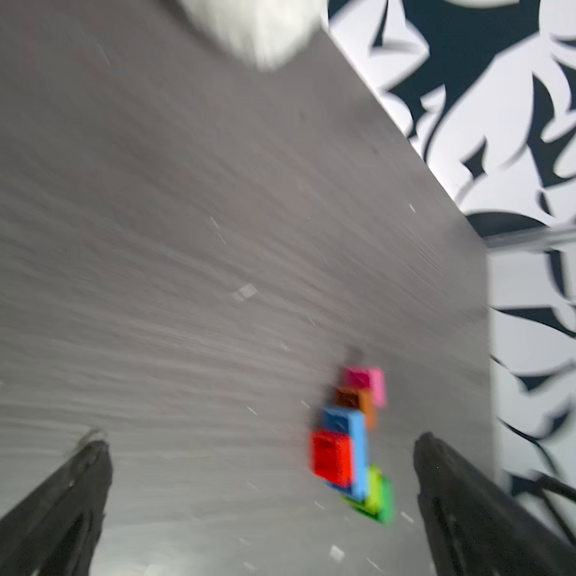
Q: how far forward must the claw go to be level with the pink brick at pixel column 361, row 377
Report lengths in inches. A rough figure will do. Spell it out.
A: Seven inches
Q: If I'm looking through this camera, how far away is the blue brick at pixel column 345, row 421? Report lengths in inches. A rough figure will do. Spell it out.
A: Eleven inches
Q: Figure out whether the pink brick at pixel column 361, row 377 lies left or right of the hand.
A: Right
Q: Is the blue brick at pixel column 345, row 421 to your left, gripper-wise?
A: No
